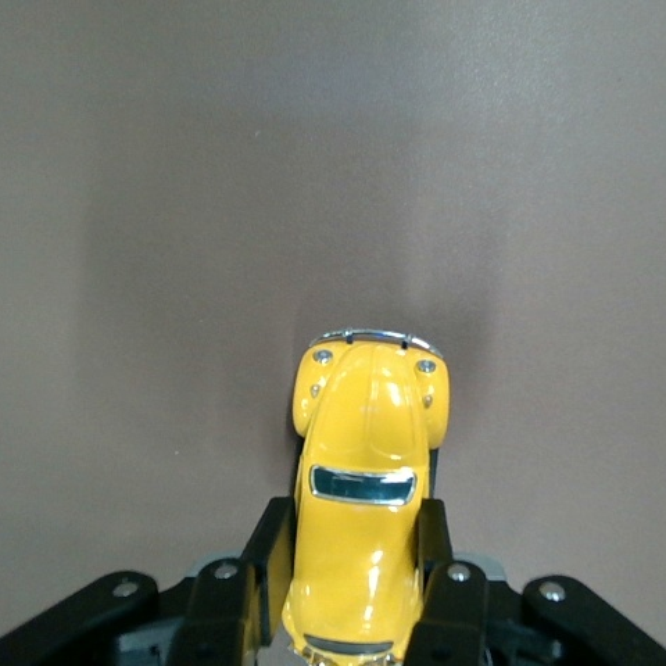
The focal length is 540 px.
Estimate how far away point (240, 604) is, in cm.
10.5
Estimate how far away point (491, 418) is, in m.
0.183
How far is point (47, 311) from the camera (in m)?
0.174
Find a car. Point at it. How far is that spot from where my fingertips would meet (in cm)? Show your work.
Where the fingertips would meet: pixel (359, 530), depth ≈ 16.4 cm
Car: pixel (365, 479), depth ≈ 14.1 cm
Forward = object depth − fingertip depth = 14.1 − 16.4 = -2.3 cm
Right of the fingertips ≈ 0.3 cm
Down from the fingertips ≈ -2.2 cm
Straight-line distance = √(forward² + right² + down²) = √((-2.3)² + 0.3² + (-2.2)²) = 3.2 cm
